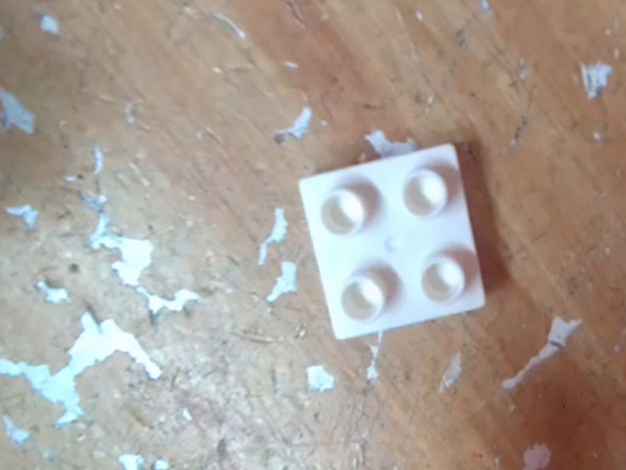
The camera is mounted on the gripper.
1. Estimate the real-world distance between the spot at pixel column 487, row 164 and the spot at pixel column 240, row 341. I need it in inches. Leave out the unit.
2.6
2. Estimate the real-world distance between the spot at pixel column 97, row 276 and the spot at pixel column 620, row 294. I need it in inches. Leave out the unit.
4.5
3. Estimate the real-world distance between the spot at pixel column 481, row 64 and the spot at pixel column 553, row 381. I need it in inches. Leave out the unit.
2.6
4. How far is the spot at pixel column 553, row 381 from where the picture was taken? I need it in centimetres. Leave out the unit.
13.0
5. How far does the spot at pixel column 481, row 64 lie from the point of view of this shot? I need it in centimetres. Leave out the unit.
12.6
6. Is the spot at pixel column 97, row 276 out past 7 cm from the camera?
Yep.
